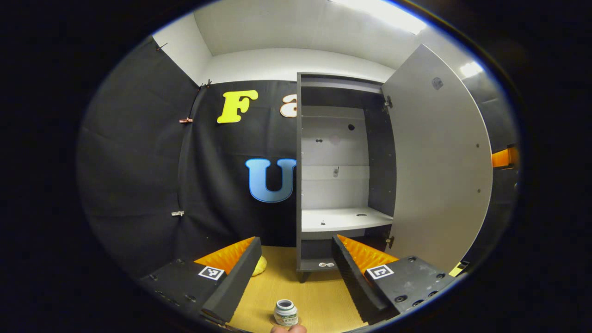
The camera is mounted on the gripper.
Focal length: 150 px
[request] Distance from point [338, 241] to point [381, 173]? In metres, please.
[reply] Approximately 0.578 metres
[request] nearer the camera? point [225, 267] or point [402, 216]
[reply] Point [225, 267]
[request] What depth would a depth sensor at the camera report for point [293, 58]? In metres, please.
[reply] Approximately 1.073 metres
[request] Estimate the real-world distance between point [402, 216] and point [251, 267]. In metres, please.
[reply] Approximately 0.507 metres
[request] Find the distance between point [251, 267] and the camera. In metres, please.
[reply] Approximately 0.106 metres
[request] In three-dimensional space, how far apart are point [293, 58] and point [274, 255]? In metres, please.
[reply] Approximately 1.855 metres
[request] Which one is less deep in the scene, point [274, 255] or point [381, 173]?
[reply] Point [381, 173]
